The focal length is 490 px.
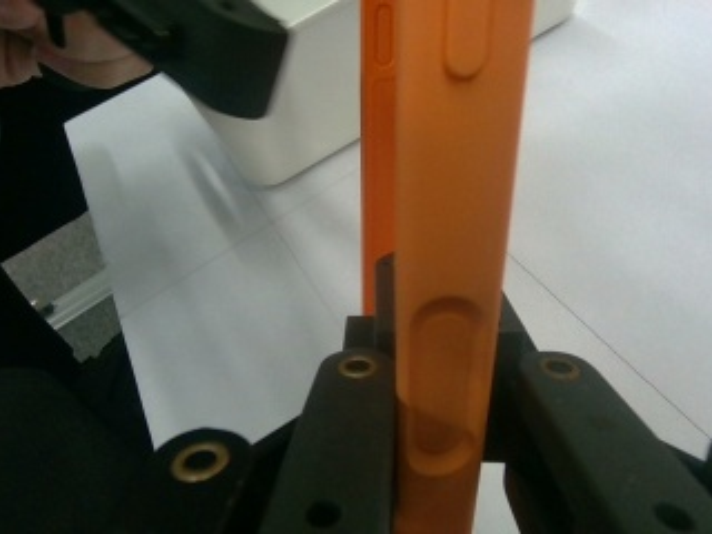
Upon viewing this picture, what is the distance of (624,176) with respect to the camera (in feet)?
0.829

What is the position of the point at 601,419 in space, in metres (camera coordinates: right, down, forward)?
(0.032, 0.020, 0.062)

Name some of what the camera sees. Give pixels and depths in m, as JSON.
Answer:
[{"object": "case", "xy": [457, 167], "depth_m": 0.054}, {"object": "white bin", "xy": [301, 123], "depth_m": 0.295}]

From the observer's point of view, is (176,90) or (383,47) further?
(176,90)

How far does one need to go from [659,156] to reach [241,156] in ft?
0.790

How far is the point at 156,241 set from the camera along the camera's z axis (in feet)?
1.079

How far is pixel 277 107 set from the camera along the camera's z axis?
0.279 m

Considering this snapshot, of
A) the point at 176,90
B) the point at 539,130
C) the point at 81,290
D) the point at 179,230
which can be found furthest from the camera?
the point at 81,290

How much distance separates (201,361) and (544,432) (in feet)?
0.754

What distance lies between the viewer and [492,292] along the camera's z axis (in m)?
0.061

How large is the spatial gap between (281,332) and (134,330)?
3.77 inches

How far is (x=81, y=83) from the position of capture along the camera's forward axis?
7.42 inches

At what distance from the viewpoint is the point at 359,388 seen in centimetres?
7.2

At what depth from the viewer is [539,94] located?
30.5cm

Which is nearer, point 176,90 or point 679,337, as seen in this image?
point 679,337

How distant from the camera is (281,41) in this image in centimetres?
16.9

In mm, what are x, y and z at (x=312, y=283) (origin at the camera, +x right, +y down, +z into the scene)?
(-24, 9, 272)

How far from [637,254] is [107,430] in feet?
1.011
